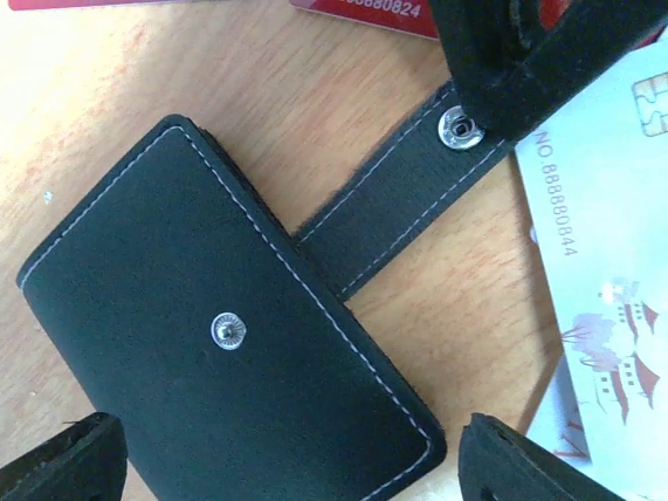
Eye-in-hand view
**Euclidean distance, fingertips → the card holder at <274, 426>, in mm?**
It's 15 mm.

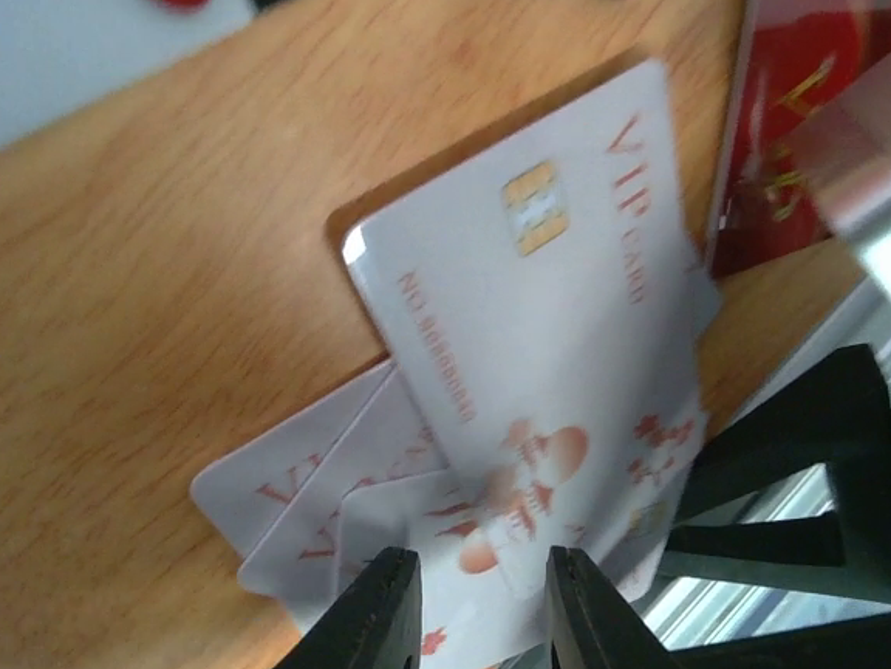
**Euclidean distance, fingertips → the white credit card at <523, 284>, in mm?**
It's 47 mm.

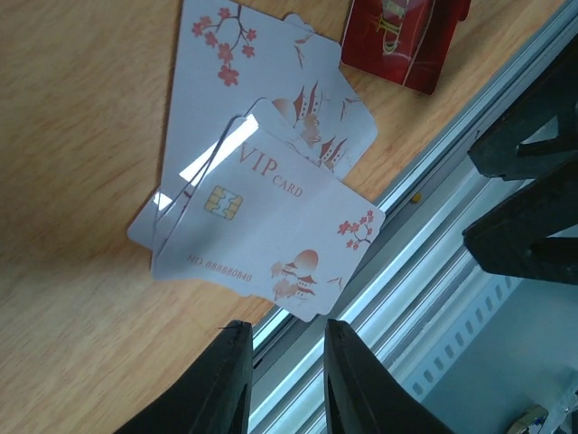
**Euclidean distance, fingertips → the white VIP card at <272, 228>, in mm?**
It's 45 mm.

